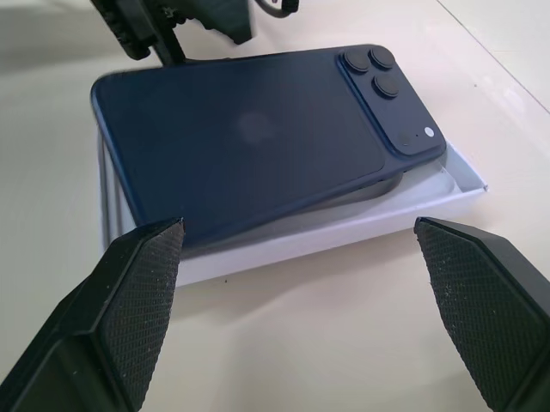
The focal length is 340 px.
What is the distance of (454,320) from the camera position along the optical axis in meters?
0.082

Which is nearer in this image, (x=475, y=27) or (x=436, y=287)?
(x=436, y=287)

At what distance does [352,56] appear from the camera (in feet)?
0.587

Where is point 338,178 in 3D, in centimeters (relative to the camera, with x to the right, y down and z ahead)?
(2.8, -1.1, 14.1)

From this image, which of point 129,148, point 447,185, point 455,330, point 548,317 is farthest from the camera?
point 447,185

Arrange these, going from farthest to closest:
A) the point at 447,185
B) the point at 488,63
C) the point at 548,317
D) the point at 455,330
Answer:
the point at 488,63
the point at 447,185
the point at 455,330
the point at 548,317

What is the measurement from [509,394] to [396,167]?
0.113 m

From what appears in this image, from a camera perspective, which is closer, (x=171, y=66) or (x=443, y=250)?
(x=443, y=250)

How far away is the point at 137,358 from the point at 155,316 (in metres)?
0.011

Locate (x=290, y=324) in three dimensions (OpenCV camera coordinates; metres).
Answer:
(0.009, 0.053, 0.151)

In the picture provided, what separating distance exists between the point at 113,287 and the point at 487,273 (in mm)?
74

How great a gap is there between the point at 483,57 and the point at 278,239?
293 mm

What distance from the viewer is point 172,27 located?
16.2 centimetres

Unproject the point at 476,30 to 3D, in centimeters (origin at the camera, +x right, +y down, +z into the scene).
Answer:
(20.4, -17.4, 33.2)

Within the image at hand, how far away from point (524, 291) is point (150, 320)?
7.5cm

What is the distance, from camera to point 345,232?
158 millimetres

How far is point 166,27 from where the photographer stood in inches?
6.12

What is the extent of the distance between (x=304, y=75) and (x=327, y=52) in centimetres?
2.8

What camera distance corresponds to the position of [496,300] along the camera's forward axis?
0.067 meters

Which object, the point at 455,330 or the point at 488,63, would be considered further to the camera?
the point at 488,63

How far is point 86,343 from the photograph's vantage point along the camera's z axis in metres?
0.056

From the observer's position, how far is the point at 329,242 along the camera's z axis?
15.8 centimetres

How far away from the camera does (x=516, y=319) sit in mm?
61
